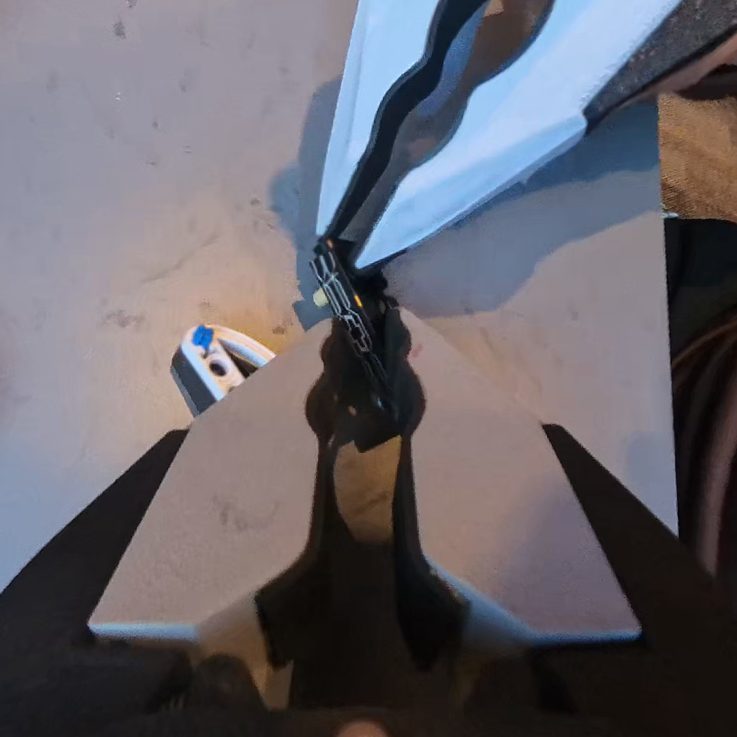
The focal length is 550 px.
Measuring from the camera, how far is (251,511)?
79 mm

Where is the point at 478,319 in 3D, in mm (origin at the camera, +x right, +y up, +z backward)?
(36, 16, -182)

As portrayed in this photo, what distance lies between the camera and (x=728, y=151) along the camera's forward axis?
4.876 feet

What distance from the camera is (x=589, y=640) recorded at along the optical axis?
6.3cm

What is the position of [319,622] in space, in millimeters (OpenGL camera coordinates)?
(-13, -64, -136)

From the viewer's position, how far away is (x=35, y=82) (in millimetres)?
152

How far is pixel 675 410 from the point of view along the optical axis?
29.4cm

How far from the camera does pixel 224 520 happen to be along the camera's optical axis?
0.078m

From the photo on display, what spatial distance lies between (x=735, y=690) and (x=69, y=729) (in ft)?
0.227

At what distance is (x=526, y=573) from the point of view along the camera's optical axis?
2.77 inches

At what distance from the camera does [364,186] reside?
14.6 centimetres

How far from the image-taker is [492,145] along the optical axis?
12.8 cm

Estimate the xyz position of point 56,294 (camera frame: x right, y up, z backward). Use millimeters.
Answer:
(-79, 18, -138)
